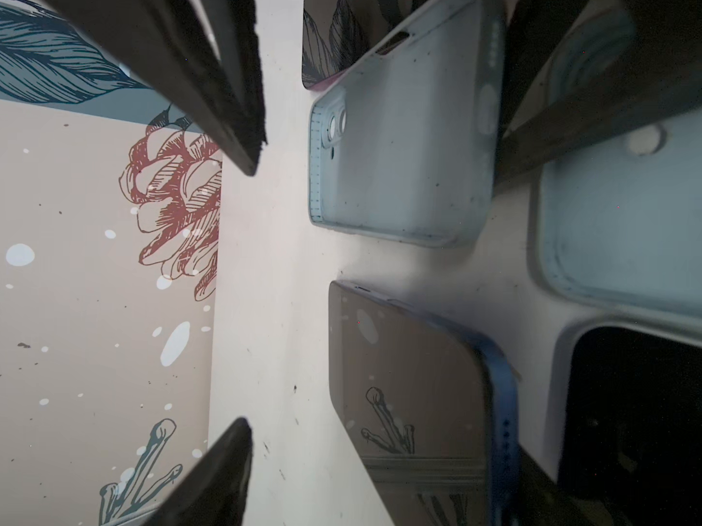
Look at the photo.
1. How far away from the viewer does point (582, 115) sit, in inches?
2.5 inches.
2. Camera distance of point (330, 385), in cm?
22.0 centimeters.
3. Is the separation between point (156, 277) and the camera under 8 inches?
No.
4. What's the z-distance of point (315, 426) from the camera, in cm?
24.3 centimeters.
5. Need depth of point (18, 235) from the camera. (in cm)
36.6 centimeters.
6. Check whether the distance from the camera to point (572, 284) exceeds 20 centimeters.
No.
